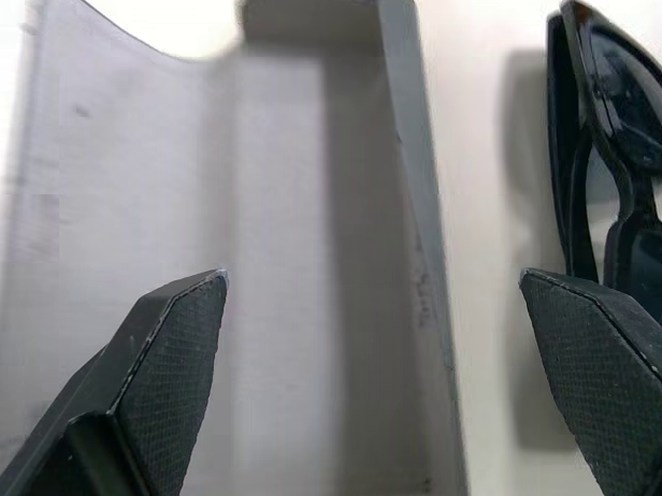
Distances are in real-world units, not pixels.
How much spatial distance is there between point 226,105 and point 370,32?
5.9cm

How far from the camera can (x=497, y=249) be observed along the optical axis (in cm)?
13.3

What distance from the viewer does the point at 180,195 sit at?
137mm

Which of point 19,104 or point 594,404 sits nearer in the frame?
point 594,404

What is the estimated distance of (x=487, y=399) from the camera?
0.119m

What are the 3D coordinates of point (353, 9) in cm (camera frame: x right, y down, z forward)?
(0.8, -8.8, 15.4)

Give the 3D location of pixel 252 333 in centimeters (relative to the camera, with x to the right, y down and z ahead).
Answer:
(-2.4, 2.6, 12.7)

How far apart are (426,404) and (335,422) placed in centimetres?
2.6

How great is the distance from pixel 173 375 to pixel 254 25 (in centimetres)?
13.4

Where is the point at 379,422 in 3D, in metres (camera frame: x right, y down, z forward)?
(0.014, 0.050, 0.120)

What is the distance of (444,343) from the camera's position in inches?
4.90

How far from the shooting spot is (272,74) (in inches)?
5.91

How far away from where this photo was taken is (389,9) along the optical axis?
6.09 inches

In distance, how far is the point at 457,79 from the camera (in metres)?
0.149

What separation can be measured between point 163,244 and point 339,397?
7.1 cm

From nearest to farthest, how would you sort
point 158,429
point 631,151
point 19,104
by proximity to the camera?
point 158,429 → point 631,151 → point 19,104

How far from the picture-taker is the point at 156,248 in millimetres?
132

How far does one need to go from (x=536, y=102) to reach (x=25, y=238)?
176mm

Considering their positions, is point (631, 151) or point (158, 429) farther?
point (631, 151)

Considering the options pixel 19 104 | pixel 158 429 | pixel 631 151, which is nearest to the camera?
pixel 158 429

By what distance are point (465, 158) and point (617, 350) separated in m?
0.089

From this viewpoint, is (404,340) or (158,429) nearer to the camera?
(158,429)

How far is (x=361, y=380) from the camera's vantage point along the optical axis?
123 mm
